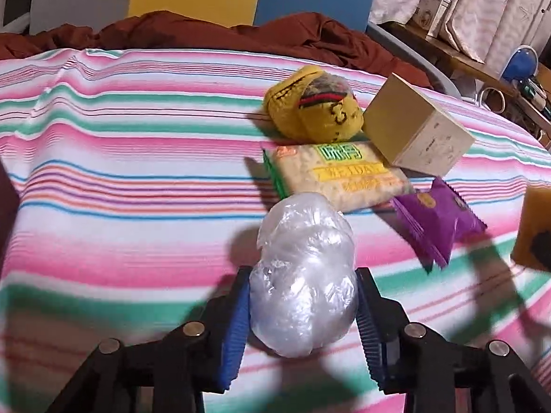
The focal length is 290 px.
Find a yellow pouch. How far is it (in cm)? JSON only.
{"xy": [314, 109], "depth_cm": 18.1}
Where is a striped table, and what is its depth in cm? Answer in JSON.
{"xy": [116, 198], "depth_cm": 13.4}
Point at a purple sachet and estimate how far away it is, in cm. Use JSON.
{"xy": [439, 219], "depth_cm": 17.0}
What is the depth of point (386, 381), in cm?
6.3
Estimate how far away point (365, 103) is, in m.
0.31
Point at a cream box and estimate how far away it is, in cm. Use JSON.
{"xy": [418, 133], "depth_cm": 18.6}
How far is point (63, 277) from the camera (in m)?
0.09
